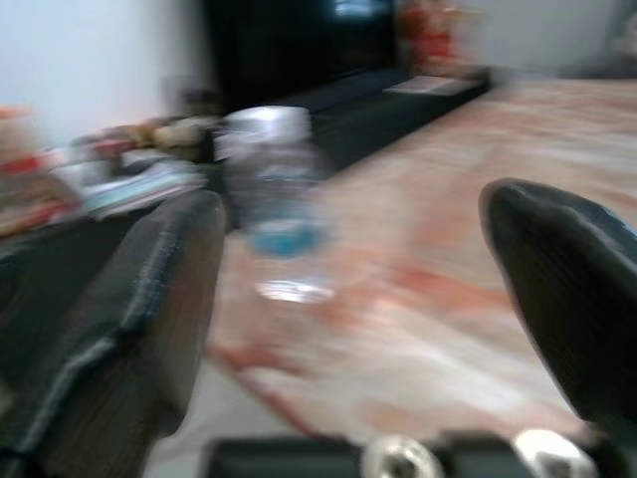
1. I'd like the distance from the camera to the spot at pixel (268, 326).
29.6 cm.
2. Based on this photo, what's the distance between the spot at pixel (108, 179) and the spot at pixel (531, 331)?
101.1 cm.
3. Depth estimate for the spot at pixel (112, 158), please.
96.8 cm.
